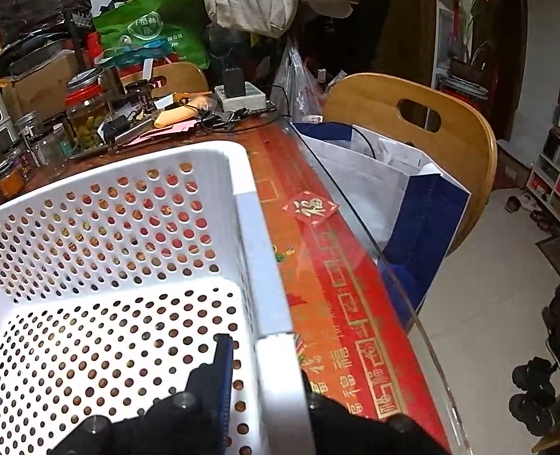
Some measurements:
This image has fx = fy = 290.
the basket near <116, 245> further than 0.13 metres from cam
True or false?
true
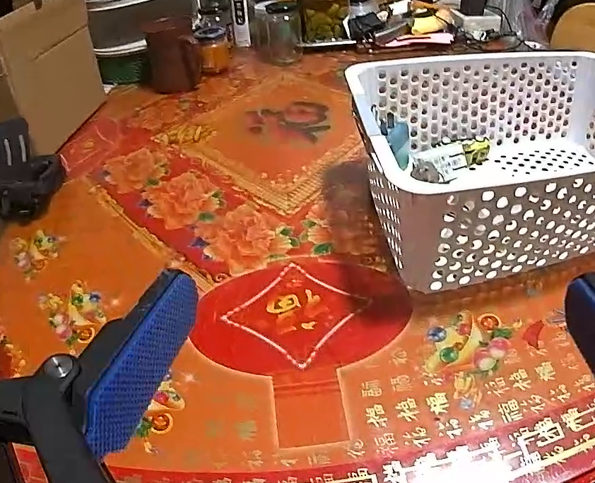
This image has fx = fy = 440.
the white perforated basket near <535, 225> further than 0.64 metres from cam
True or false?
false
